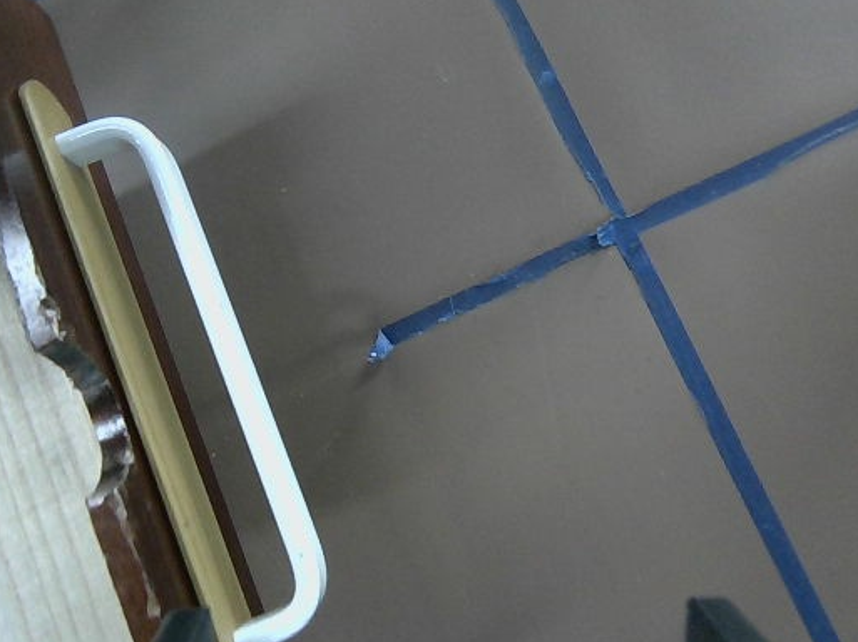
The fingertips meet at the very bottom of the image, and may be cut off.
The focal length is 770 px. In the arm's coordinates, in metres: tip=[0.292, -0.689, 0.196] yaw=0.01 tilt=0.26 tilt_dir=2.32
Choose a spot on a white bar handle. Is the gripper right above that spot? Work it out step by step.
White bar handle: pixel (91, 141)
Where the gripper would land: (490, 508)
Gap right in the picture ≈ -0.113 m
Gap up in the picture ≈ 0.131 m
Picture right, in the arm's axes = (cos(yaw), sin(yaw)) = (cos(0.01), sin(0.01)) = (1.000, 0.010)
Picture up, in the arm's axes = (-sin(yaw), cos(yaw)) = (-0.010, 1.000)
Move = gap right × picture right + gap up × picture up = -0.113 × (1.000, 0.010) + 0.131 × (-0.010, 1.000) = (-0.114, 0.130) m
New position = tip + move = (0.292, -0.689) + (-0.114, 0.130) = (0.178, -0.559) m
Length of the move = √((-0.114)² + 0.130²) = 0.173 m
Lined up (within 0.02 m)? 0.173 ≥ 0.02, so no
